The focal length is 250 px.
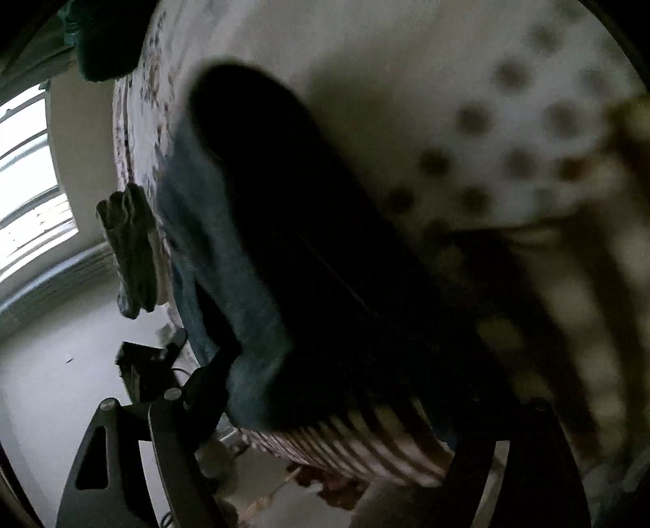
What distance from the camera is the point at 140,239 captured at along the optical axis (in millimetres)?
542

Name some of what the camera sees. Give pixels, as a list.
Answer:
- window (28, 182)
- dotted cover (488, 121)

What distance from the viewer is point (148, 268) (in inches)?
22.94

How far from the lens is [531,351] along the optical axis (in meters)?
0.058

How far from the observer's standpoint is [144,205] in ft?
1.702

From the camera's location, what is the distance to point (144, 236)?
549 millimetres

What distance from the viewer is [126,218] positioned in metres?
0.497
